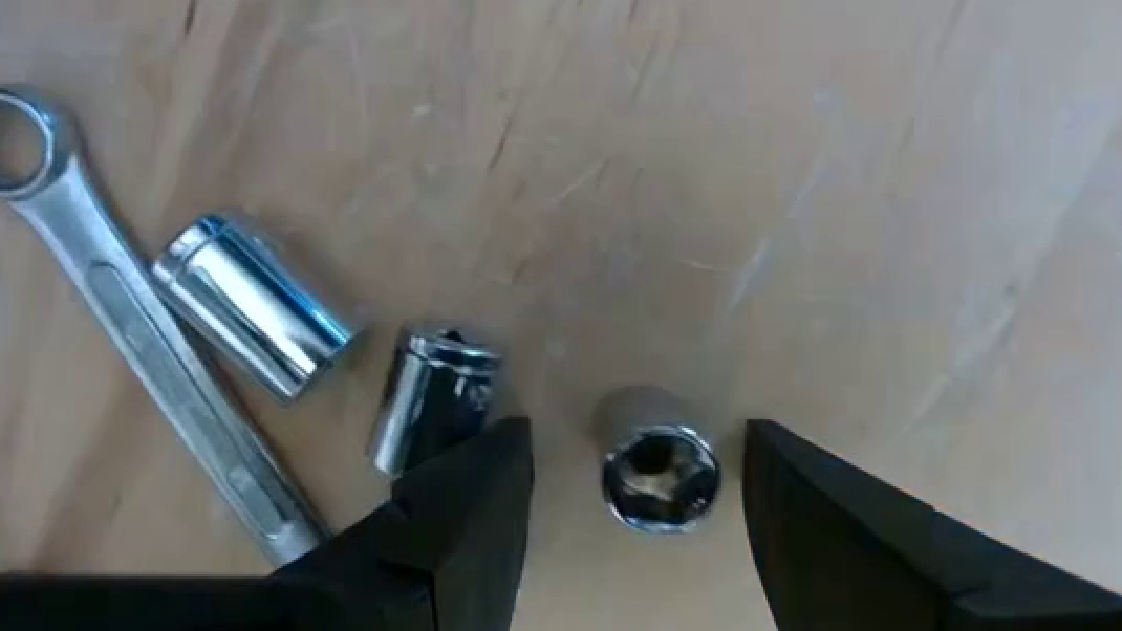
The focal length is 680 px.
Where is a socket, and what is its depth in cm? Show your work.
Pixel: (657, 472)
Edge pixels: (602, 476), (720, 476)
Size in the image = 720 - 602 = 118 px
Actual size: about 1.7 cm
Depth = focal length * actual size / size in the image = 680 * 1.7 / 118 = 9.8 cm
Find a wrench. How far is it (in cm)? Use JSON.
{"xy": [124, 338], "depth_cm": 10.1}
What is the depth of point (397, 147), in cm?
9.8
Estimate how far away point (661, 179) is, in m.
0.099
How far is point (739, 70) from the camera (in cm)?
9.6
